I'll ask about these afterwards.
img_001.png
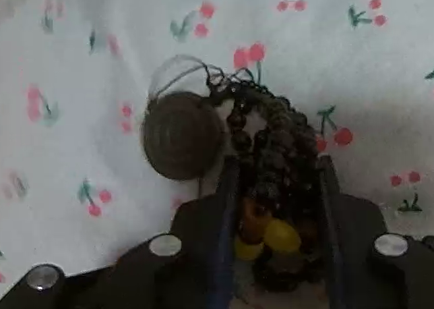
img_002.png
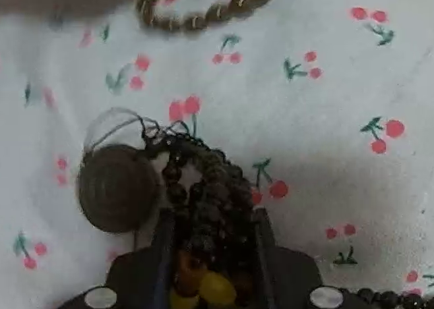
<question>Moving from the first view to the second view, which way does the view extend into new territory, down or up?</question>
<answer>up</answer>
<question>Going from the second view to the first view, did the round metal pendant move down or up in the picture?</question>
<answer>up</answer>
